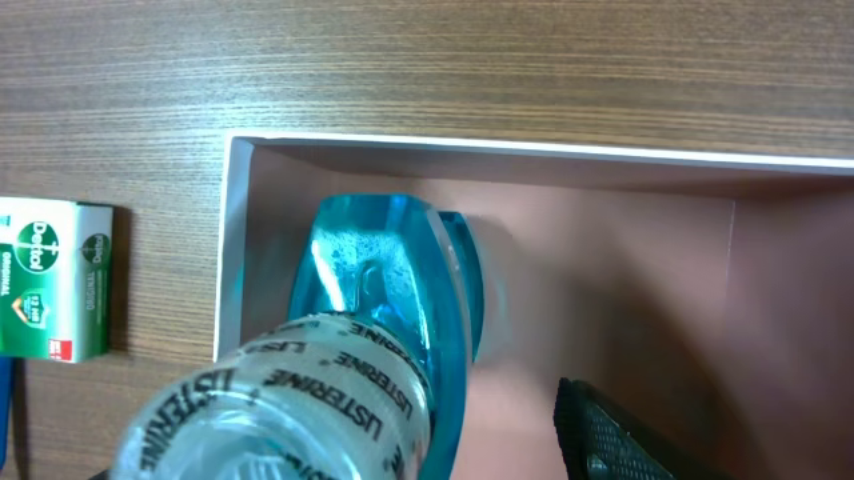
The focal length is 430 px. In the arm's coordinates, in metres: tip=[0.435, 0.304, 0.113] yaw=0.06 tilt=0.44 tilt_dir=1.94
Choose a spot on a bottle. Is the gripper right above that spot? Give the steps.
Bottle: pixel (330, 402)
Going straight down, the gripper lands at: (459, 306)
Error right in the picture ≈ -0.003 m
Error up in the picture ≈ 0.016 m (as if seen from straight overhead; perspective puts the point's pixel below the landing spot)
Picture right, in the arm's axes = (cos(yaw), sin(yaw)) = (cos(0.06), sin(0.06)) = (0.998, 0.060)
Picture up, in the arm's axes = (-sin(yaw), cos(yaw)) = (-0.060, 0.998)
Move = error right · picture right + error up · picture up = -0.003 · (0.998, 0.060) + 0.016 · (-0.060, 0.998) = (-0.004, 0.016) m
Goal = tip + move = (0.435, 0.304) + (-0.004, 0.016) = (0.431, 0.320) m
Length of the move = √((-0.004)² + 0.016²) = 0.016 m
Lined up (within 0.02 m)? 0.016 < 0.02, so yes
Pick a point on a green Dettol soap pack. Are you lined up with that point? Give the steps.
Green Dettol soap pack: pixel (55, 231)
Going straight down, the gripper lands at: (459, 306)
Error right in the picture ≈ -0.208 m
Error up in the picture ≈ 0.037 m
Picture right, in the arm's axes = (cos(yaw), sin(yaw)) = (cos(0.06), sin(0.06)) = (0.998, 0.060)
Picture up, in the arm's axes = (-sin(yaw), cos(yaw)) = (-0.060, 0.998)
Move = error right · picture right + error up · picture up = -0.208 · (0.998, 0.060) + 0.037 · (-0.060, 0.998) = (-0.210, 0.024) m
Goal = tip + move = (0.435, 0.304) + (-0.210, 0.024) = (0.225, 0.328) m
Length of the move = √((-0.210)² + 0.024²) = 0.211 m
Lined up (within 0.02 m)? 0.211 ≥ 0.02, so no
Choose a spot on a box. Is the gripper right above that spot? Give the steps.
Box: pixel (669, 259)
Going straight down, the gripper lands at: (459, 306)
Error right in the picture ≈ 0.098 m
Error up in the picture ≈ 0.025 m
Picture right, in the arm's axes = (cos(yaw), sin(yaw)) = (cos(0.06), sin(0.06)) = (0.998, 0.060)
Picture up, in the arm's axes = (-sin(yaw), cos(yaw)) = (-0.060, 0.998)
Move = error right · picture right + error up · picture up = 0.098 · (0.998, 0.060) + 0.025 · (-0.060, 0.998) = (0.096, 0.031) m
Goal = tip + move = (0.435, 0.304) + (0.096, 0.031) = (0.531, 0.335) m
Length of the move = √(0.096² + 0.031²) = 0.101 m
Lined up (within 0.02 m)? 0.101 ≥ 0.02, so no
